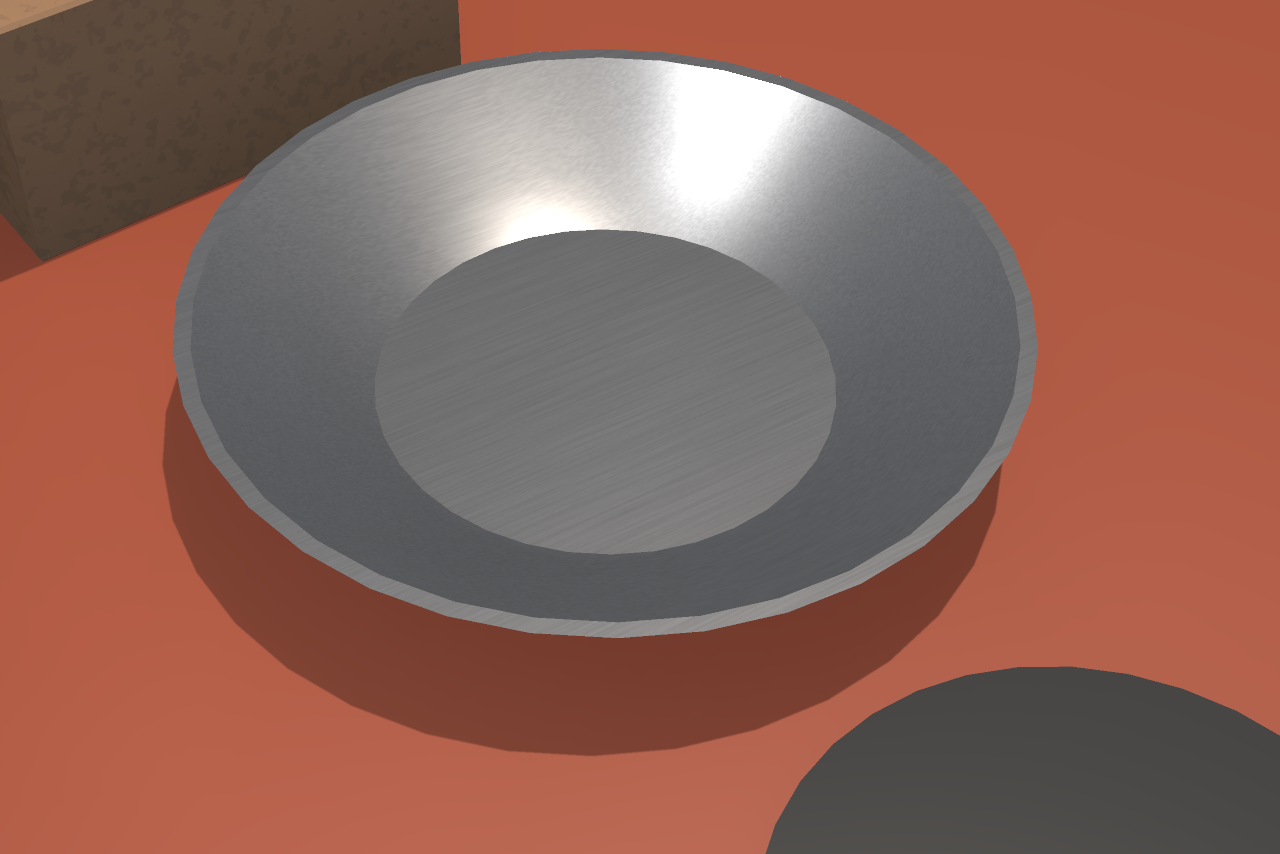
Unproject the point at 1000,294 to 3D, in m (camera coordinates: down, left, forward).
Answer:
(-0.024, -0.064, 0.354)

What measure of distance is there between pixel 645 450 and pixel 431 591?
6.2cm

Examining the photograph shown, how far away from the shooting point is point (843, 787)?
11.88 inches

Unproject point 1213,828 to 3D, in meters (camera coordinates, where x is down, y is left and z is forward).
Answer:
(0.061, -0.086, 0.298)

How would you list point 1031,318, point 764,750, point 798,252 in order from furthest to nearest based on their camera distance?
point 798,252 → point 1031,318 → point 764,750

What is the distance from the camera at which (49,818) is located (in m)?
0.299

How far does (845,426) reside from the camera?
0.353 meters

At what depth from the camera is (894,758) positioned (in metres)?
0.306

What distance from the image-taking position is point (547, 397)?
0.359 metres

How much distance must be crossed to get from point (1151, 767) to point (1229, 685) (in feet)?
0.085

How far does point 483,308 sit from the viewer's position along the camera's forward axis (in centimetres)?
37.5

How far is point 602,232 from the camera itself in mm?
391

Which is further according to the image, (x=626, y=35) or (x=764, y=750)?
(x=626, y=35)

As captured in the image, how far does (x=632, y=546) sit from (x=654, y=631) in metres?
0.039

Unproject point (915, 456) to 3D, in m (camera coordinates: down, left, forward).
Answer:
(0.005, -0.047, 0.336)

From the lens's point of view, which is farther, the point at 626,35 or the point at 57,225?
the point at 626,35

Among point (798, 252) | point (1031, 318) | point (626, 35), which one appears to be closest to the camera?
point (1031, 318)

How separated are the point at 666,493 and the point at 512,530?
0.091 feet

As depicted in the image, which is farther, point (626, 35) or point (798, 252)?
point (626, 35)

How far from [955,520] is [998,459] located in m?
0.025

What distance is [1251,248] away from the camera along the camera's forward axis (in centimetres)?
39.9

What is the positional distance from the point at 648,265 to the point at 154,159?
99 mm

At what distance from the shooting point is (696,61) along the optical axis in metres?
0.398
